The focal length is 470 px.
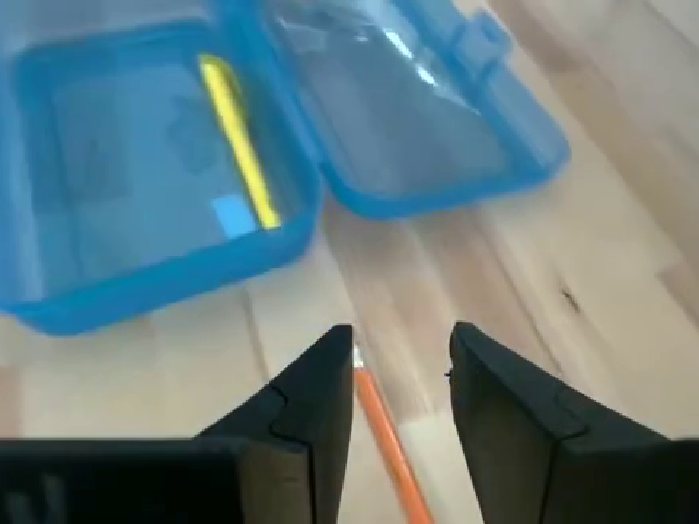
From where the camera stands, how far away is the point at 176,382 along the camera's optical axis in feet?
0.630

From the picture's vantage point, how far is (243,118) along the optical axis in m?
0.268

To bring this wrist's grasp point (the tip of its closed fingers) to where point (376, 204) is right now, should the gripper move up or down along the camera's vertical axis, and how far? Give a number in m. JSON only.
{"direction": "up", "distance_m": 0.046}

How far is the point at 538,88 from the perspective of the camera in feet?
1.005

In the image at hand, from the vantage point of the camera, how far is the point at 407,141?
27.2 centimetres

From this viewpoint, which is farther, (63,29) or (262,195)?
(63,29)

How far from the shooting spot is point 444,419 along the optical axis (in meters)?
0.193

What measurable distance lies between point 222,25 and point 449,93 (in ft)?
0.495

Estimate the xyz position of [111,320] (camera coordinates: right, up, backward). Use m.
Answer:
(-0.099, -0.025, -0.196)

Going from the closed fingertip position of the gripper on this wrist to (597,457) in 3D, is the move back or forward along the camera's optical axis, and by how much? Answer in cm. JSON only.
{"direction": "back", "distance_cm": 5.8}

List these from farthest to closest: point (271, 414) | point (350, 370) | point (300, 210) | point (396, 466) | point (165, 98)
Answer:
point (165, 98) > point (300, 210) > point (396, 466) > point (350, 370) > point (271, 414)

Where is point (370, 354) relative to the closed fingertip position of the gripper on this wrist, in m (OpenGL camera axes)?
(-0.002, -0.021, -0.095)

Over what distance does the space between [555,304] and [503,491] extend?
169mm

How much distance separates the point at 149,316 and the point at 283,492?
181 mm

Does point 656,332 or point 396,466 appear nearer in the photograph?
point 396,466

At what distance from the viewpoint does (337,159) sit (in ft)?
0.856

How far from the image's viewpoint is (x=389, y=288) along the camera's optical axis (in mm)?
222

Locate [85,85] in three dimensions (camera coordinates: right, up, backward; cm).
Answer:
(-15.4, 10.3, -27.4)

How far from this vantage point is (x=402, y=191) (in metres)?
0.253

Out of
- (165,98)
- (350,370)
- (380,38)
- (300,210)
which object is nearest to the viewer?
(350,370)

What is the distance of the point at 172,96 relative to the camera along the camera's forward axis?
27.6cm

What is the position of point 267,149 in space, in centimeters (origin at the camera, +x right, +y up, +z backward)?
(-4.5, 6.2, -25.9)

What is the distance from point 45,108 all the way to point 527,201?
27.2 cm

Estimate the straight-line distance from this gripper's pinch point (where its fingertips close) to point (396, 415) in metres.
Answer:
0.094

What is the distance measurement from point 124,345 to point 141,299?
0.074 ft

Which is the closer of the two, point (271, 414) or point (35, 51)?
point (271, 414)

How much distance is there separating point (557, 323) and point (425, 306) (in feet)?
0.204
